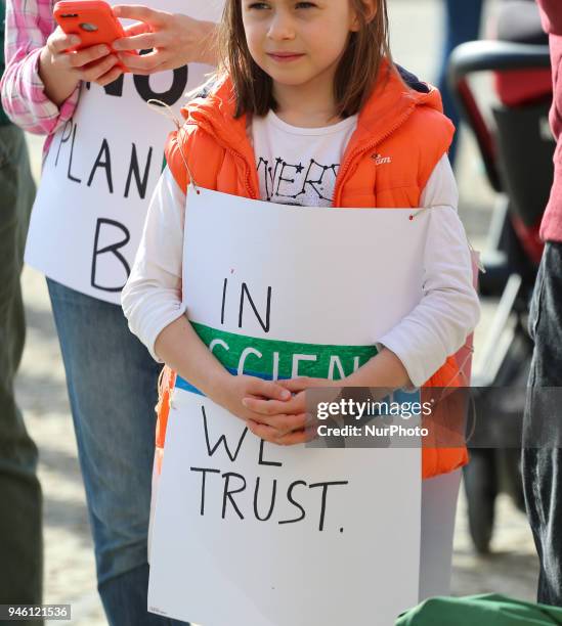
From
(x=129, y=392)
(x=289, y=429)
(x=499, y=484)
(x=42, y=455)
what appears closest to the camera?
(x=289, y=429)

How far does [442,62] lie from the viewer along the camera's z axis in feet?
38.3

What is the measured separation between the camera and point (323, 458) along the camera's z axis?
4.32 m

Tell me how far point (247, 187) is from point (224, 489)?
0.48 meters

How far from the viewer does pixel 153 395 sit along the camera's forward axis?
17.1 ft

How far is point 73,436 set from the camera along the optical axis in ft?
29.6

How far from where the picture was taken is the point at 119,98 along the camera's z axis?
500 centimetres

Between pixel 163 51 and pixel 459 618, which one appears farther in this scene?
pixel 163 51

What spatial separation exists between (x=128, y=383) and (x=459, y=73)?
231 cm

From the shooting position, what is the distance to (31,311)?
37.8 feet

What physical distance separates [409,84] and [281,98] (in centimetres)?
21

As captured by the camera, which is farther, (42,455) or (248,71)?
(42,455)

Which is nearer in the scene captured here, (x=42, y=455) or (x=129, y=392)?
(x=129, y=392)

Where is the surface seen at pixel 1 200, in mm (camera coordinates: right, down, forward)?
(-575, -231, 5711)

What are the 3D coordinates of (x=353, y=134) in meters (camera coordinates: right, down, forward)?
(0.11, -0.28, 4.36)

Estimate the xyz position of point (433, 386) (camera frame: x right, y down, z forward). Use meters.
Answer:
(0.25, 0.12, 4.47)

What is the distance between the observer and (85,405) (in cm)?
522

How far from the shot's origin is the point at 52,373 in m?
10.2

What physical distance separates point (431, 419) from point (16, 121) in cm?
110

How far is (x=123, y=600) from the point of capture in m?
5.29

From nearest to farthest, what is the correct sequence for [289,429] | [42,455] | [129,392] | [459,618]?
[459,618] < [289,429] < [129,392] < [42,455]

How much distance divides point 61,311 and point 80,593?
5.99 ft

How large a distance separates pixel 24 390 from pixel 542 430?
5.65 meters
